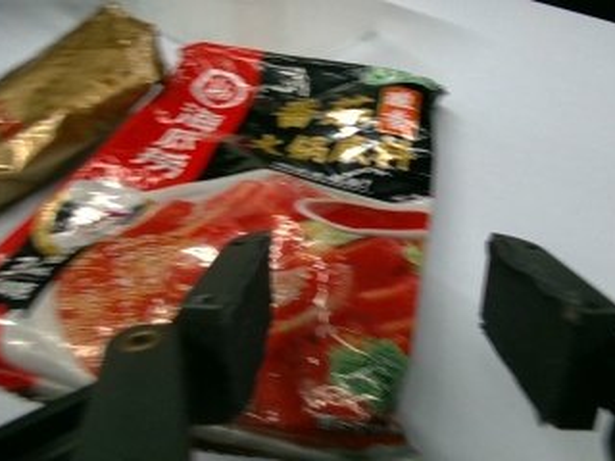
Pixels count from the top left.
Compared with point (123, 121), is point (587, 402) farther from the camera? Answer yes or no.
No
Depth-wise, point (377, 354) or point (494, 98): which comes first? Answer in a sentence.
When point (377, 354) and point (494, 98) are compared by distance to the camera, the closer is point (377, 354).
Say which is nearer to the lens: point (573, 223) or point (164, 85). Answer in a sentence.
Of the two, point (573, 223) and point (164, 85), the one nearest the camera is point (573, 223).
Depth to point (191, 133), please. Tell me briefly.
In this image, the depth of point (191, 133) is roughly 202mm.
